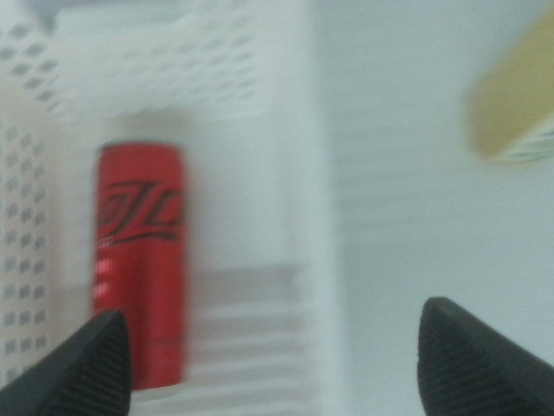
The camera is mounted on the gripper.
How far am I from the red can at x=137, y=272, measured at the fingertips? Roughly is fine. 0.16 metres
